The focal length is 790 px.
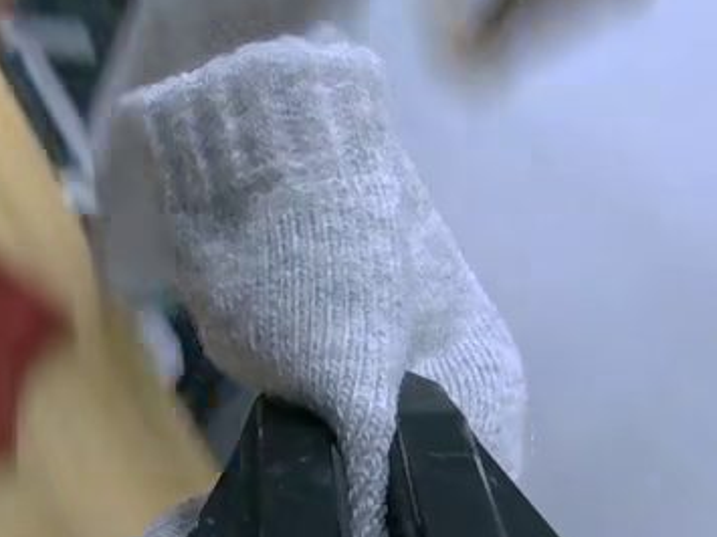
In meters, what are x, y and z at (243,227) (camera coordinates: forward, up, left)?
(0.089, 0.005, 0.013)

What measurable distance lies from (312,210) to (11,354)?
250 millimetres

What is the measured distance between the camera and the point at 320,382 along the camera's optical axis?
76 mm

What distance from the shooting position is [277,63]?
0.301ft

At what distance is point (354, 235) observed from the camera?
8.8 cm

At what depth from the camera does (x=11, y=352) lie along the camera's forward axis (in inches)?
11.71

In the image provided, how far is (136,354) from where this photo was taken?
0.336 metres

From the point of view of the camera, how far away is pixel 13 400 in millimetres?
287

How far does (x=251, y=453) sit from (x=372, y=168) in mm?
38

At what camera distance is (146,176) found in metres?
0.095

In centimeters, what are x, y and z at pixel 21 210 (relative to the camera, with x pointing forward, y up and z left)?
(34.0, 2.6, 15.2)

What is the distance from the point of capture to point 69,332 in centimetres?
32.0

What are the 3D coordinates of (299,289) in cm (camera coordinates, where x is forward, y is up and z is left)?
(8.3, -0.2, 0.6)

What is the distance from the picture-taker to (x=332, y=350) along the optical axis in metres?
0.079
